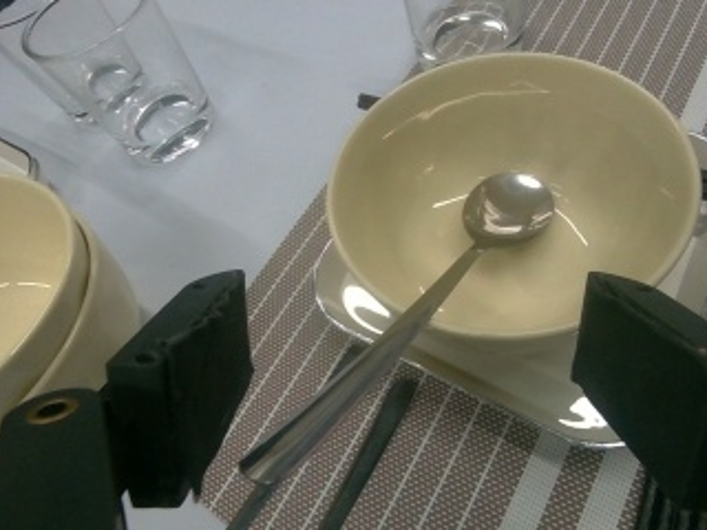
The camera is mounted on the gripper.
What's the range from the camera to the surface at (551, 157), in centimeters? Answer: 20.7 cm.
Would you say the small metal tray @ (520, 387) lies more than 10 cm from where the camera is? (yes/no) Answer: Yes.
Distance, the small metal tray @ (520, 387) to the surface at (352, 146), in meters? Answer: 0.116 m.
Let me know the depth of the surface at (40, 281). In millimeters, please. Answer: 232 mm.
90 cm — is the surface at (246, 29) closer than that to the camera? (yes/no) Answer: Yes.
